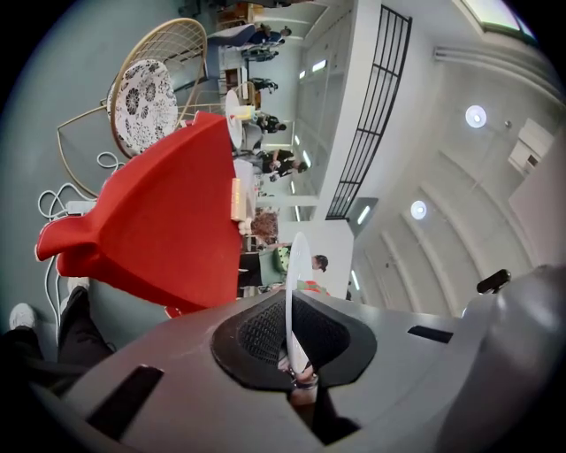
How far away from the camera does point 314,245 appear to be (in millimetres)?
3829

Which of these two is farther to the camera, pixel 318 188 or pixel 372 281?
pixel 372 281

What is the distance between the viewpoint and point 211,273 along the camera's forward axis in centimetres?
40.8

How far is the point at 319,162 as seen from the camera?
3.56 meters

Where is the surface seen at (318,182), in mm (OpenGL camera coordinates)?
(966, 1252, -3788)

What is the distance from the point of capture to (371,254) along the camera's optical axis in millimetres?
5239

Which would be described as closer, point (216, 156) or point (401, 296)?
point (216, 156)

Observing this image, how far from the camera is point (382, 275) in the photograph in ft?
14.79

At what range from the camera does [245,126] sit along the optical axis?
1.72m

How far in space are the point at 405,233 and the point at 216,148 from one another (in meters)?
5.62

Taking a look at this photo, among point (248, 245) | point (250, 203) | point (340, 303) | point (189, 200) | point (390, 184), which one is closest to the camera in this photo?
point (340, 303)

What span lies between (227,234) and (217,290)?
0.860ft

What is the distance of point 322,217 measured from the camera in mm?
4487

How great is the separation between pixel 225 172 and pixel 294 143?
579.4 cm

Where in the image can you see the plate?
(292, 274)

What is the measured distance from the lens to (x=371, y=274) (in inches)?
196.68

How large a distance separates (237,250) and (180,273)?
20.48 inches

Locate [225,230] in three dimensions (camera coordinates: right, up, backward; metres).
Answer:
(-0.274, -0.024, -0.572)
